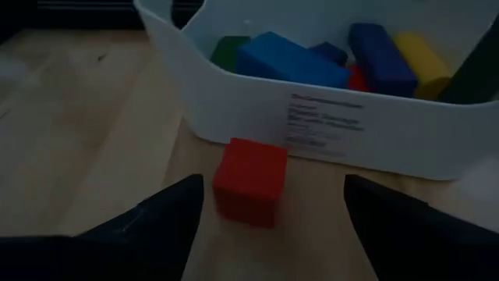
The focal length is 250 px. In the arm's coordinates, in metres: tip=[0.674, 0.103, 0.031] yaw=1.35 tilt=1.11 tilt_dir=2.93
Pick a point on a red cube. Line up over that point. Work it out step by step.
Red cube: pixel (249, 179)
Where the gripper would land: (276, 186)
Offset right in the image ≈ -0.011 m
Offset up in the image ≈ 0.004 m
Image right, in the arm's axes = (cos(yaw), sin(yaw)) = (cos(1.35), sin(1.35)) = (0.219, 0.976)
Image up, in the arm's axes = (-sin(yaw), cos(yaw)) = (-0.976, 0.219)
Move = offset right · image right + offset up · image up = -0.011 · (0.219, 0.976) + 0.004 · (-0.976, 0.219) = (-0.006, -0.010) m
New position = tip + move = (0.674, 0.103) + (-0.006, -0.010) = (0.668, 0.093) m
Length of the move = √((-0.006)² + (-0.010)²) = 0.012 m
Lined up to begin with (within 0.02 m)? 0.012 < 0.02, so yes
